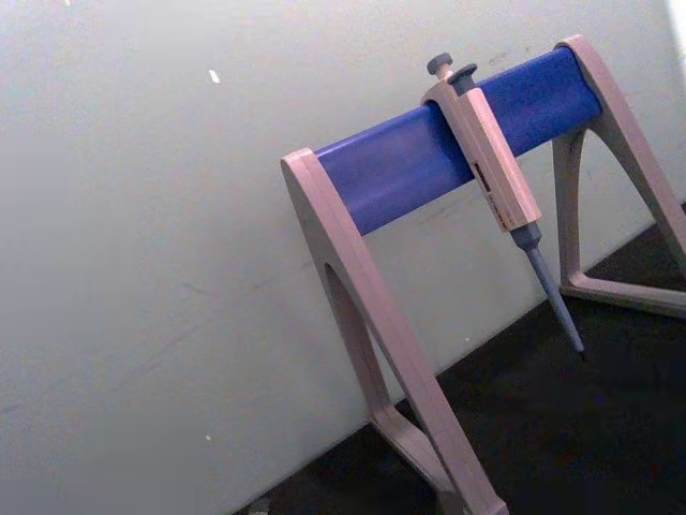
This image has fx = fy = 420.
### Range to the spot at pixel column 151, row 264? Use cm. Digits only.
39.9

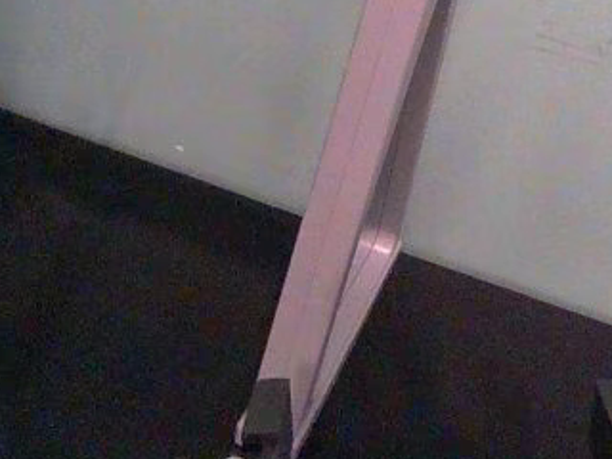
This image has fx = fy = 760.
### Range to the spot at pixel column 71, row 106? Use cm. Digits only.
48.6

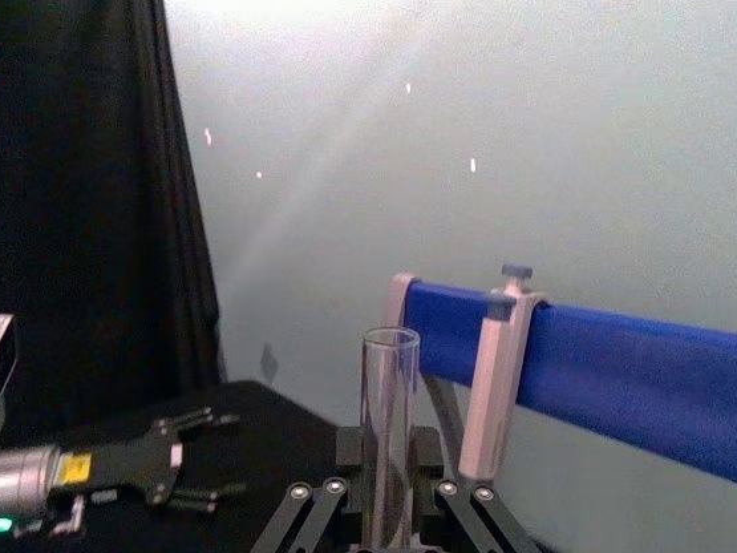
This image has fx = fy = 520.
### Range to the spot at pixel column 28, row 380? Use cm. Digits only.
89.4

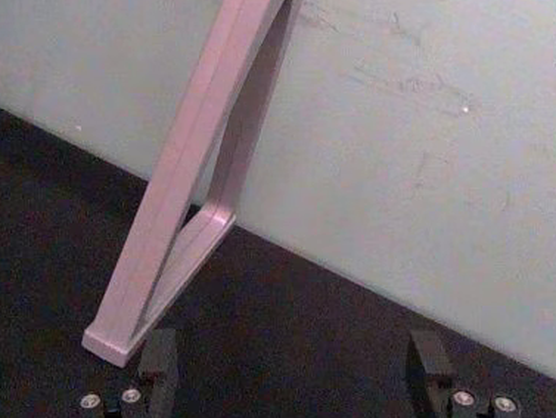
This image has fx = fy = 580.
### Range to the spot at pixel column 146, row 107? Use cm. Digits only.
43.8

